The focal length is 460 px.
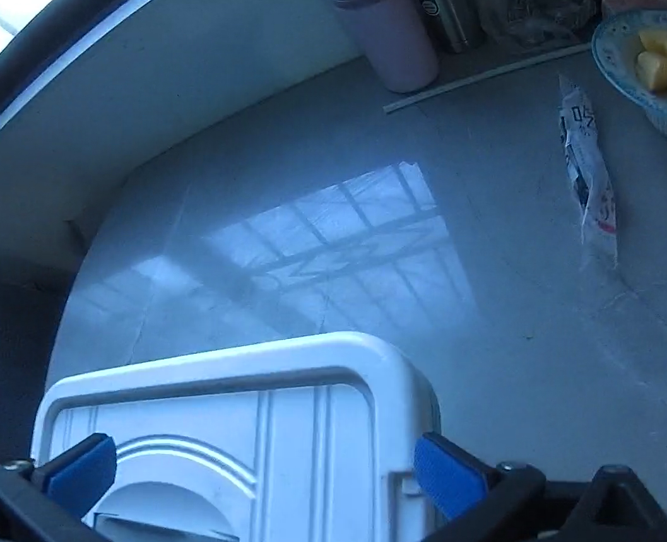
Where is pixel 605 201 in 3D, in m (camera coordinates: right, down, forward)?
(0.244, -0.067, 0.370)

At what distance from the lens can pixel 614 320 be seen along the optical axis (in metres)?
0.346

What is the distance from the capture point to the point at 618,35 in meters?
0.372

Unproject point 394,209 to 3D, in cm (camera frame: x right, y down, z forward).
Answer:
(6.4, -6.5, 49.7)

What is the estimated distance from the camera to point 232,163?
2.172 ft

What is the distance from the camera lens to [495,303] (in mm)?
402

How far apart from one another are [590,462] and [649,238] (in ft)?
0.664

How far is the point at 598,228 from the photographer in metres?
0.368

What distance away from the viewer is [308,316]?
483 mm

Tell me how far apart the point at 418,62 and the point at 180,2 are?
321mm

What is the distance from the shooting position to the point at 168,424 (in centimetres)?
26.1

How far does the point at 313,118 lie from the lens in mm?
622

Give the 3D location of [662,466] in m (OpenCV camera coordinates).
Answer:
(0.261, 0.137, 0.277)

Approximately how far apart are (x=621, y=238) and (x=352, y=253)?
0.894ft

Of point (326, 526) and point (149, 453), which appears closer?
point (326, 526)

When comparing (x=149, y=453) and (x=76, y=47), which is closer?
(x=149, y=453)

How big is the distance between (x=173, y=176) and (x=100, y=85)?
19.4cm

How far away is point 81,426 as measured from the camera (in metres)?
0.305

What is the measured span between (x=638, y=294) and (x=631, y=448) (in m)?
0.128

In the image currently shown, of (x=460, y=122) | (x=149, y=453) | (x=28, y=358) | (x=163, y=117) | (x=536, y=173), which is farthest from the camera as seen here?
(x=28, y=358)

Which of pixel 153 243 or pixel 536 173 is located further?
pixel 153 243

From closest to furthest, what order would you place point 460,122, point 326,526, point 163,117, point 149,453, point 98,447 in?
point 98,447, point 326,526, point 149,453, point 460,122, point 163,117

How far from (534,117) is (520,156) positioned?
5.7cm
